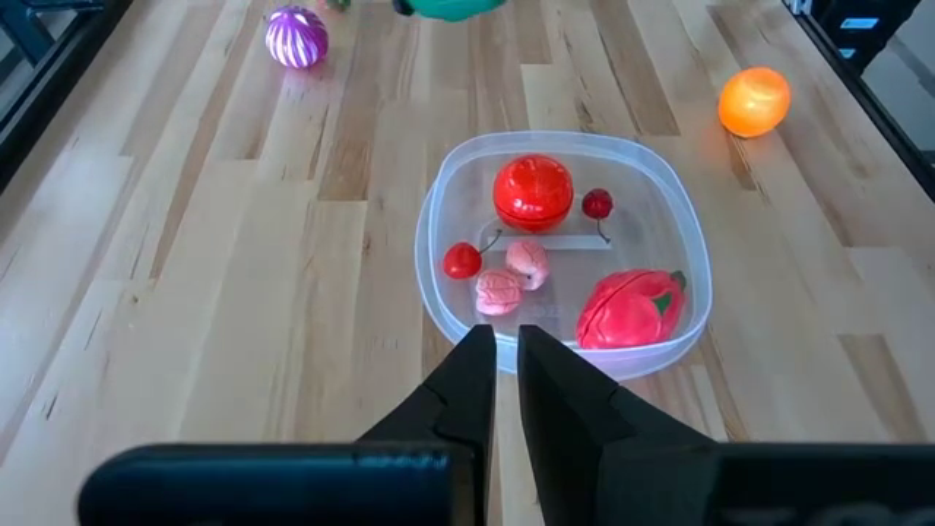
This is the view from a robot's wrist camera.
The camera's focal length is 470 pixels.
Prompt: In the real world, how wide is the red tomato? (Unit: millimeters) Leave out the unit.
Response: 53

